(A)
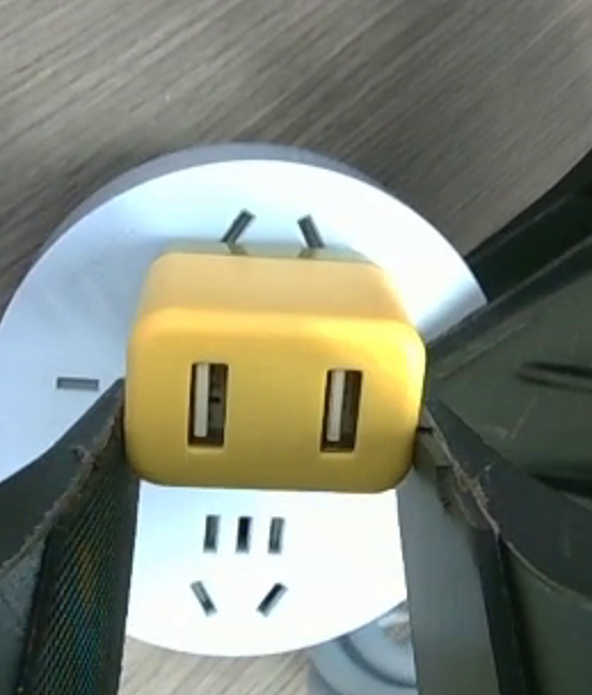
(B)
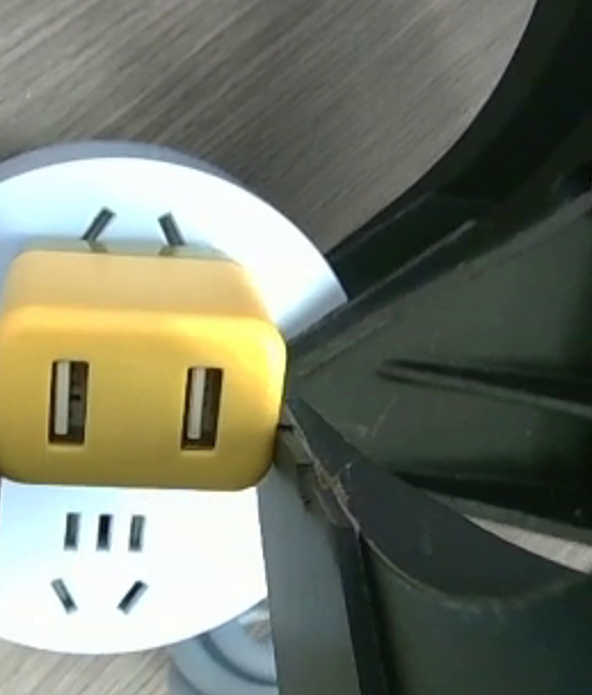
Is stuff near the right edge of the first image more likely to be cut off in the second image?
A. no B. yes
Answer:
A.
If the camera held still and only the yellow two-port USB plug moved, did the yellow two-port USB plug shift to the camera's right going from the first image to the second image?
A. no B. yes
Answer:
A.
